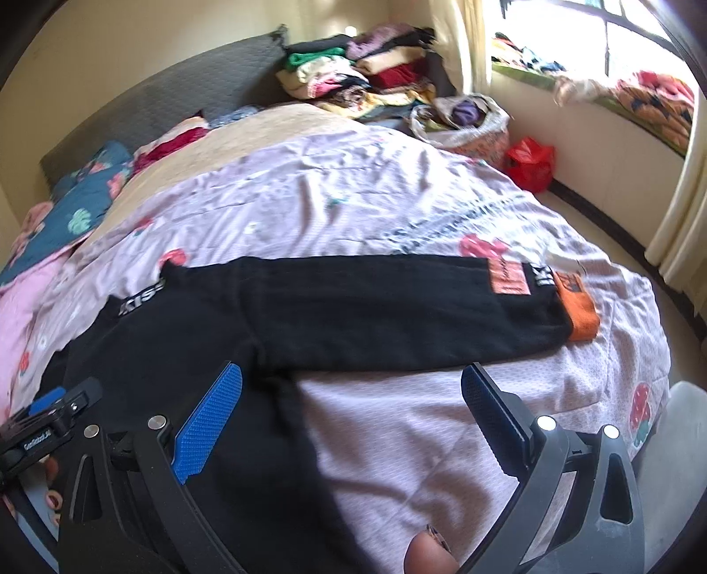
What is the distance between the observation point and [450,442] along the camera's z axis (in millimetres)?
156

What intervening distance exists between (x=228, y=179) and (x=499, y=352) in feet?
2.032

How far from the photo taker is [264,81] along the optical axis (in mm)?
1397

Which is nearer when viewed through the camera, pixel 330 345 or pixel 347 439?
pixel 347 439

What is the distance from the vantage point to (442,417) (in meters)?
0.164

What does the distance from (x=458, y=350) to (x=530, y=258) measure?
163mm

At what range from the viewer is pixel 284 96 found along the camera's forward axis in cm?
151.6

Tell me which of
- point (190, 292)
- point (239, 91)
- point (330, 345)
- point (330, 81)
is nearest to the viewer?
point (330, 345)

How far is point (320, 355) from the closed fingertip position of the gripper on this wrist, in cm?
8.2

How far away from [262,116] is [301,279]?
4.485 feet

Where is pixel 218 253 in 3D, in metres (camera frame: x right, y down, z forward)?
(-0.193, -0.053, 0.357)

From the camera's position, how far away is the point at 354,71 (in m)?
1.188

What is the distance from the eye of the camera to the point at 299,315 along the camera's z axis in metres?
0.248

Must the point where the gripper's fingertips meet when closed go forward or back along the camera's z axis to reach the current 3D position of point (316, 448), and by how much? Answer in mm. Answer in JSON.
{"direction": "forward", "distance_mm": 34}

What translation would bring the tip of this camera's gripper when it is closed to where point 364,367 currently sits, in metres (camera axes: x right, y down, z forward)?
(0.009, 0.023, 0.071)

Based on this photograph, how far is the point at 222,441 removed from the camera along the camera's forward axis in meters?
0.165

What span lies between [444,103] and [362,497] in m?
1.661

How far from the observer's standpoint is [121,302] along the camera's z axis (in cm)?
29.9

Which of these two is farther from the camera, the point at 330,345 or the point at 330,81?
the point at 330,81

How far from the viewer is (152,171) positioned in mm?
996

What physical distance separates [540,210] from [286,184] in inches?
17.23

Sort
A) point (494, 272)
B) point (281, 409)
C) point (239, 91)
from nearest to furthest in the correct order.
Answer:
1. point (281, 409)
2. point (494, 272)
3. point (239, 91)

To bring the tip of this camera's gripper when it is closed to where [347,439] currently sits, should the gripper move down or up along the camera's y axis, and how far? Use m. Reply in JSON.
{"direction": "down", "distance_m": 0.066}

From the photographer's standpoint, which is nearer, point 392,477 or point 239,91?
point 392,477

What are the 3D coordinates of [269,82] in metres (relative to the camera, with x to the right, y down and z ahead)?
(-0.573, -1.440, 1.417)

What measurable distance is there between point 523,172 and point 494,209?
108.6cm

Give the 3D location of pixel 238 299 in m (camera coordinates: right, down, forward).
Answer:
(-0.119, 0.010, 0.270)
